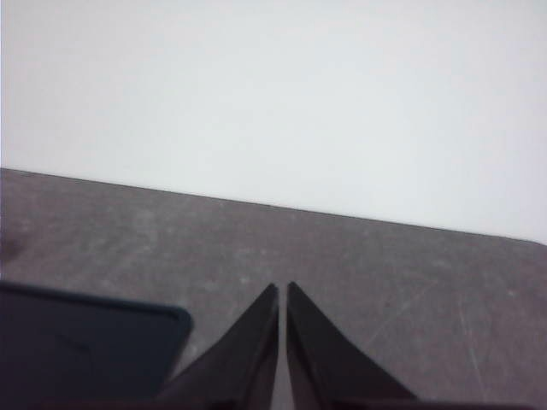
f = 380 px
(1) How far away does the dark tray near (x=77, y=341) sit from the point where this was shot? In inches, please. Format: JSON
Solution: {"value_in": 14.6}
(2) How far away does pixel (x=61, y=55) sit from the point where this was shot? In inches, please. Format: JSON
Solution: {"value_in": 26.4}
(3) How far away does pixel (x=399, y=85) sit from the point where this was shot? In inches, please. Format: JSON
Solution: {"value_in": 25.3}
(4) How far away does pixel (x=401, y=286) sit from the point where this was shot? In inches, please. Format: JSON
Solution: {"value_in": 21.3}
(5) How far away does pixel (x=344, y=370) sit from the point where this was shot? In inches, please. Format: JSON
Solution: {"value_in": 2.9}
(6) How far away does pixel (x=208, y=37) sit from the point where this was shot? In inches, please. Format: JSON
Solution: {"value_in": 25.1}
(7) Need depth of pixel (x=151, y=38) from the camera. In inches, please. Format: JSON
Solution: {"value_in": 25.5}
